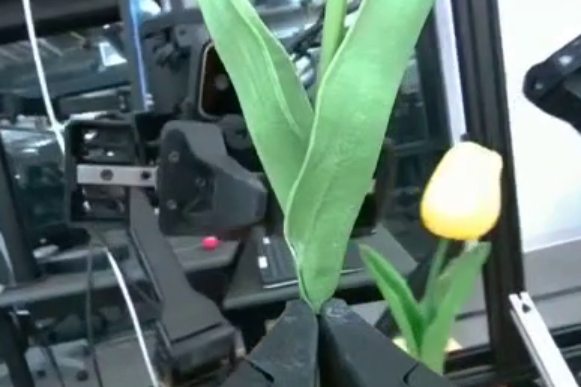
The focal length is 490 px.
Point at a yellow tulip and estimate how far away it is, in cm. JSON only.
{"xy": [463, 191], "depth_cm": 23.0}
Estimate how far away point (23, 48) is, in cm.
310.8
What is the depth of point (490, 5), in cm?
47.5
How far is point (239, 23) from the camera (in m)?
0.110
